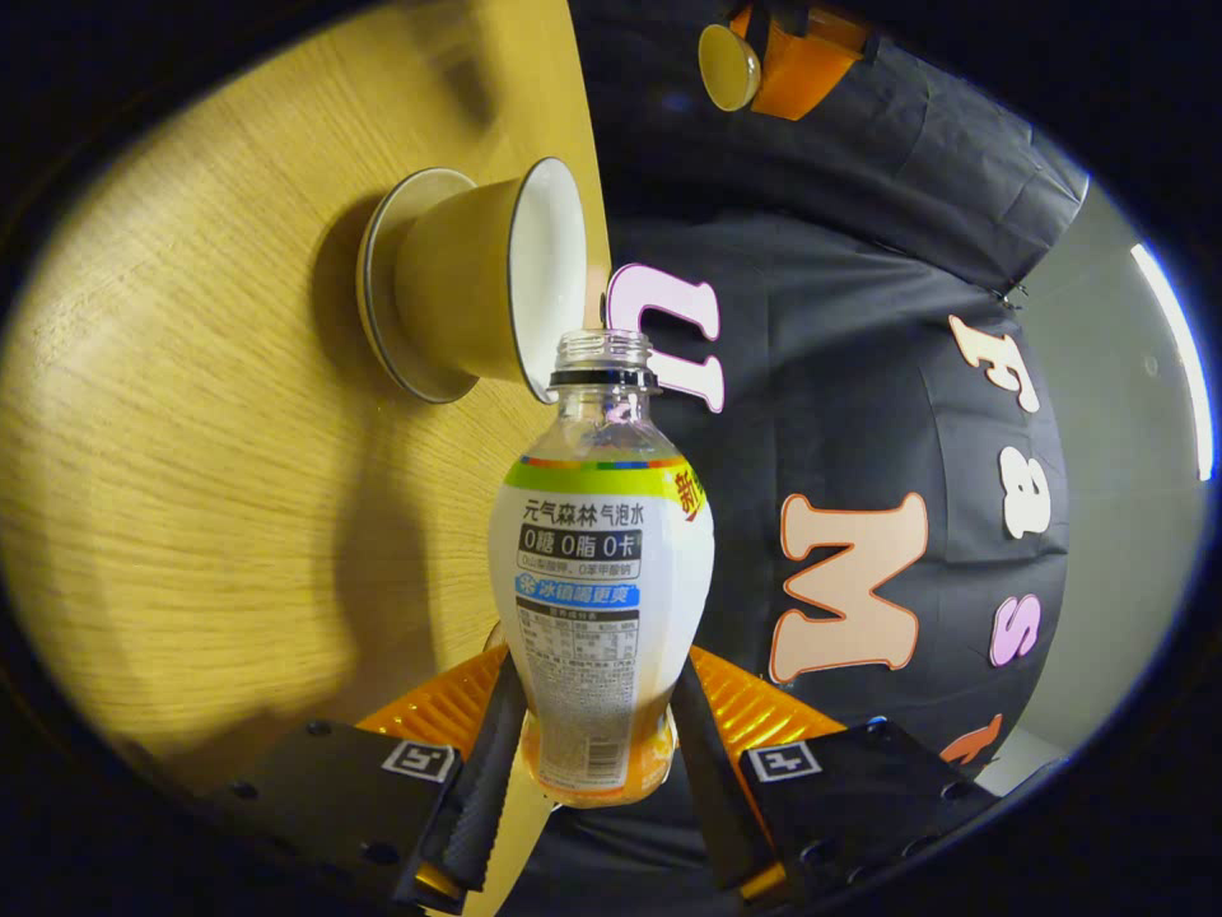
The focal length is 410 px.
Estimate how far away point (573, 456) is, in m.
0.098
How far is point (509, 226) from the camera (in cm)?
9.1
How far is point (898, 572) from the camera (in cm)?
61.6
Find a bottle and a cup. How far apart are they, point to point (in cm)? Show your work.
Bottle: pixel (603, 517), depth ~ 9.0 cm
Cup: pixel (490, 256), depth ~ 9.5 cm
Difference across the image ~ 8.5 cm
Depth difference = 9.5 - 9.0 = 0.5 cm
Distance = sqrt(difference across the image**2 + depth difference**2) = sqrt(8.5**2 + 0.5**2) = 8.5 cm
